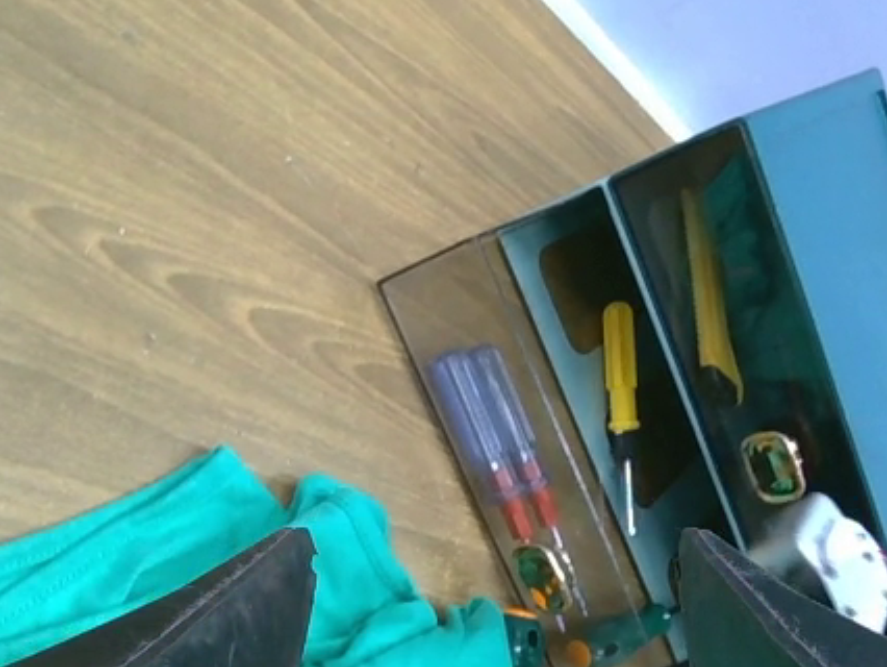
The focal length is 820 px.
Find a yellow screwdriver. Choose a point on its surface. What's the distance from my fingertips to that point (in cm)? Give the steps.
Where the fingertips would meet: pixel (491, 546), depth ≈ 14.9 cm
Yellow screwdriver: pixel (619, 330), depth ≈ 51.9 cm
Ahead = object depth - fingertip depth = 51.9 - 14.9 = 37.0 cm
Right of the fingertips ≈ 6.6 cm
Down from the fingertips ≈ -9.1 cm
Distance = √(ahead² + right² + down²) = √(37.0² + 6.6² + (-9.1)²) = 38.7 cm
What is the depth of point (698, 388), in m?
0.44
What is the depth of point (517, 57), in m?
0.51
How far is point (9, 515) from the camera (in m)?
0.27
